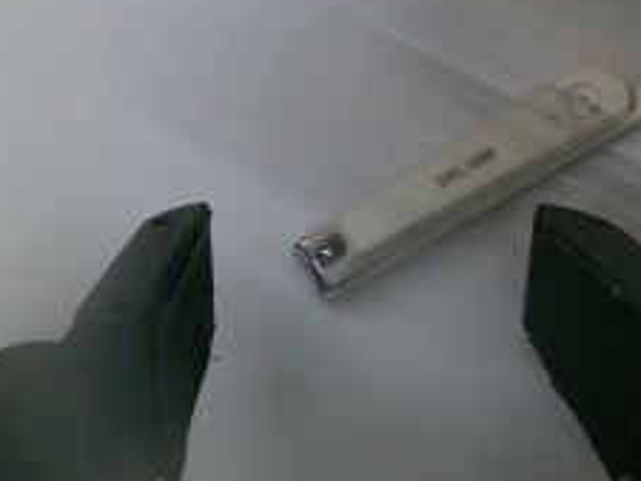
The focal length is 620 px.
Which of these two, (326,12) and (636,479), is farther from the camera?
(326,12)

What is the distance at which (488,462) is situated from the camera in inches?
4.55

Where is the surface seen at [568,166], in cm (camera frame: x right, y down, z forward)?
(4.8, -1.4, 11.9)

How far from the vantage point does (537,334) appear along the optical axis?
0.10 metres

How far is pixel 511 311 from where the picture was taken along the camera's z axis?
4.64 inches

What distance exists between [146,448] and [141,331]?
0.049 ft

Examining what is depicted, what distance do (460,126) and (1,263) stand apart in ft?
0.35

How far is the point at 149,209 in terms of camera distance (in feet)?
0.45

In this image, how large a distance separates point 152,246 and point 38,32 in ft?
0.31

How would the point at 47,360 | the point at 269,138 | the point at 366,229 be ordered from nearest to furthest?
the point at 47,360
the point at 366,229
the point at 269,138

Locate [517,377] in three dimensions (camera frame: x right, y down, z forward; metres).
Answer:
(0.036, 0.025, 0.116)

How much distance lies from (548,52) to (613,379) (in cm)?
7.3

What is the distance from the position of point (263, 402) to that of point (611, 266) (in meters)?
0.07

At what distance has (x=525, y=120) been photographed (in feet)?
0.37

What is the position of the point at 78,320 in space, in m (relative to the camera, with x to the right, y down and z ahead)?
(-0.027, 0.009, 0.068)

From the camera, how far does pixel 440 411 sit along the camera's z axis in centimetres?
11.8

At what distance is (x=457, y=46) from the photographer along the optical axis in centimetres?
12.6

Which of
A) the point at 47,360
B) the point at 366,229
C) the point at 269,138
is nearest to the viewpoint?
the point at 47,360

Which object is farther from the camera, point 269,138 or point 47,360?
point 269,138

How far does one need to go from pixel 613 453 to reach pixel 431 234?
0.05 metres

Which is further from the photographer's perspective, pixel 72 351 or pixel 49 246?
pixel 49 246

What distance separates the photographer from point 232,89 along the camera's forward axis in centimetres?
13.6

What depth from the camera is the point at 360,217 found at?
0.365 feet
